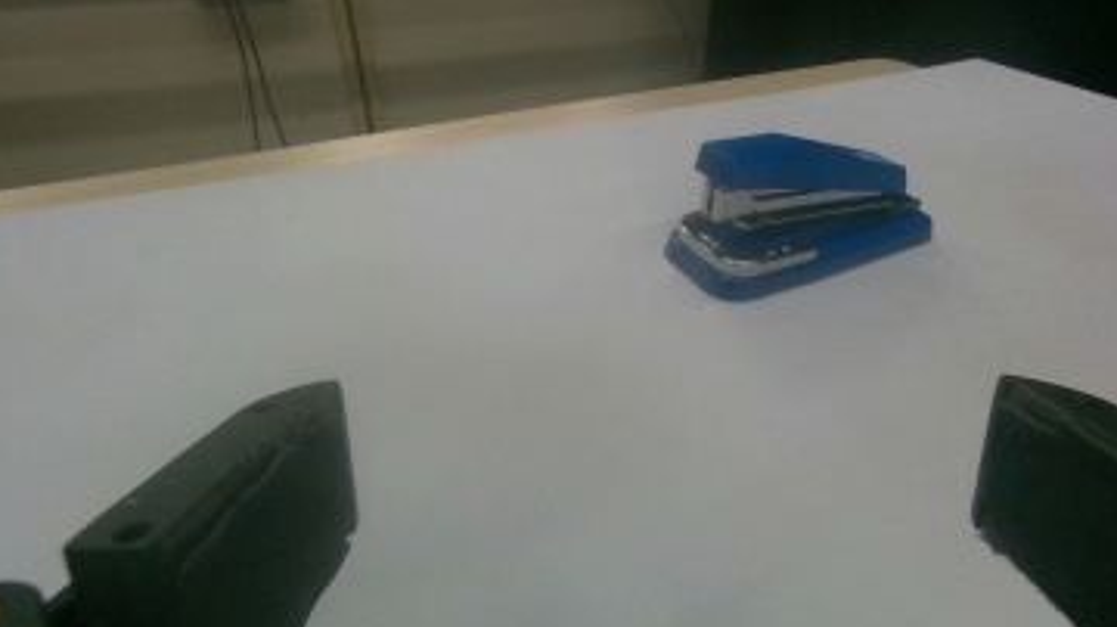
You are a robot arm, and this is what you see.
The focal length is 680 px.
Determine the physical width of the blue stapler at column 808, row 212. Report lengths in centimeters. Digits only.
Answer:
6.6
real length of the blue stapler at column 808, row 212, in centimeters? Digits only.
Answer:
11.5
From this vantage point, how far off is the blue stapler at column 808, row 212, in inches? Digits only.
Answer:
12.0
